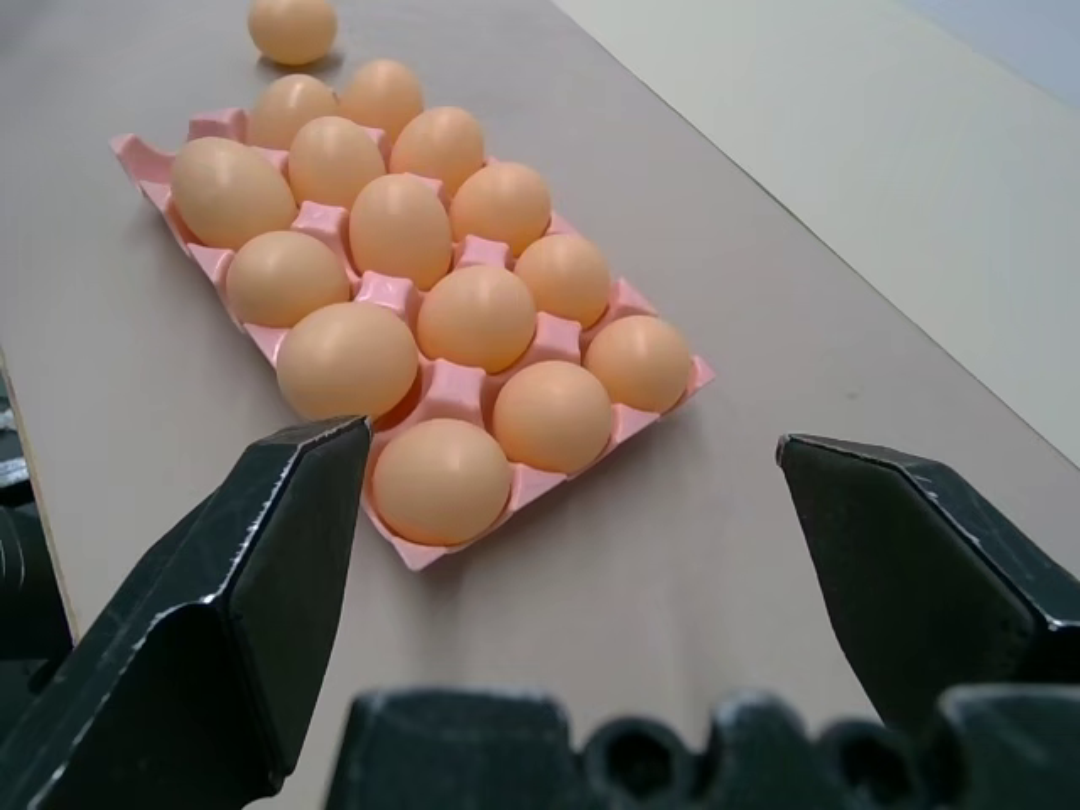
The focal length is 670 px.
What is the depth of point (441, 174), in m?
0.294
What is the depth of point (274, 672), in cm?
6.3
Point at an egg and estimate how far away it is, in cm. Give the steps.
Position in the image: (441, 480)
Endpoints: (441, 419), (441, 545)
Size in the image = 545 - 419 = 126 px
Actual size ~ 3.8 cm
Distance from the camera = focal length * actual size / size in the image = 670 * 3.8 / 126 = 20.2 cm
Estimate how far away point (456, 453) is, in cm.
19.8
